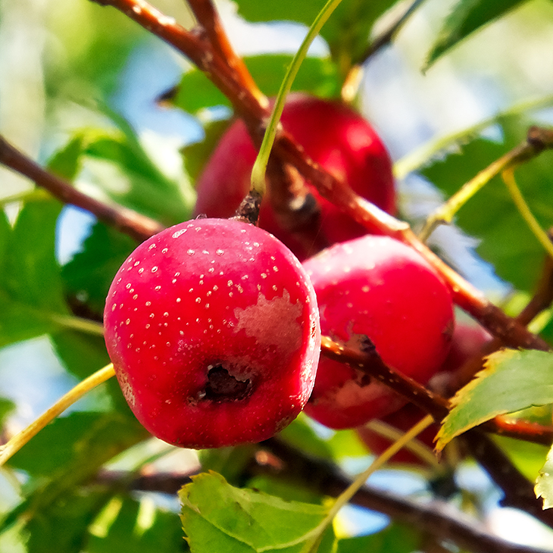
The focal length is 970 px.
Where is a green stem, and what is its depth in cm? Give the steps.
Position in the image: (361, 482)
Edge pixels: (301, 551), (426, 415)
Span in the image = sqrt((426 - 301)^2 + (551 - 415)^2) = 185 px
True span: about 2.1 cm
Distance = focal length * true span / span in the image = 970 * 2.1 / 185 = 11.0 cm
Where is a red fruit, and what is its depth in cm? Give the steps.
Position in the image: (213, 332)
Edge pixels: (192, 221), (231, 444)
Span in the image = sqrt((231 - 192)^2 + (444 - 221)^2) = 226 px
True span: about 2.0 cm
Distance = focal length * true span / span in the image = 970 * 2.0 / 226 = 8.6 cm
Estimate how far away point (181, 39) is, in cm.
11.2
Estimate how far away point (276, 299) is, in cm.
8.3
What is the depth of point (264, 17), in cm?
14.7
